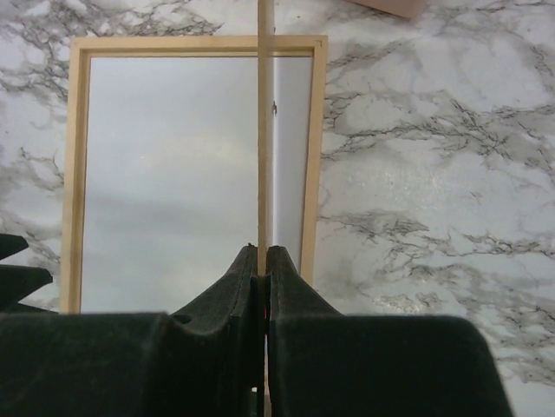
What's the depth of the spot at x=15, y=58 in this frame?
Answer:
476 millimeters.
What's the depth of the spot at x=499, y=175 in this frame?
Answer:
394 millimeters.
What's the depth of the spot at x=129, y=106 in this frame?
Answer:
454 millimeters.
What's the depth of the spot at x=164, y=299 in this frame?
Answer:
455 millimeters.
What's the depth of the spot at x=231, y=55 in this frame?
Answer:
433 millimeters.
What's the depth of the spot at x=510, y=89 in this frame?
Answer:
390 millimeters.
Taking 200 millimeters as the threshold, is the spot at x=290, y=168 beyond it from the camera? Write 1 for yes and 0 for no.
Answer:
1
